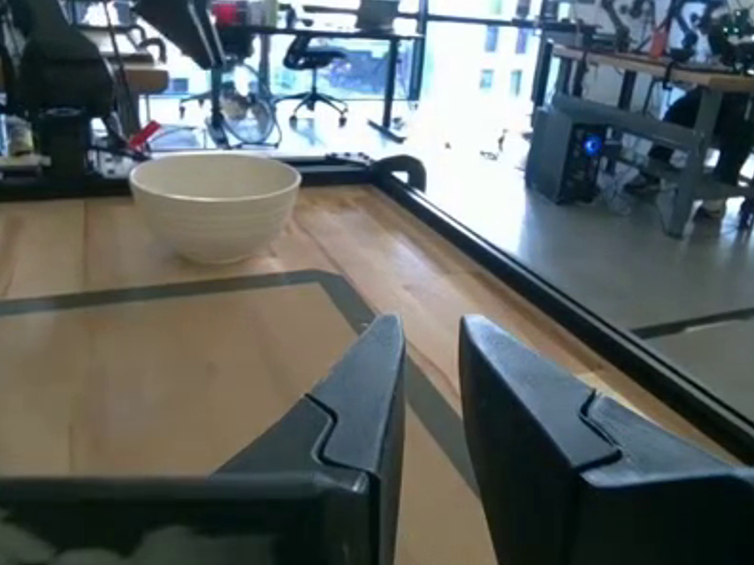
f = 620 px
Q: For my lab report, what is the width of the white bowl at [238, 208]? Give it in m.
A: Approximately 0.130m
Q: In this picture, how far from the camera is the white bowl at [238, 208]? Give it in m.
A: Approximately 0.515m
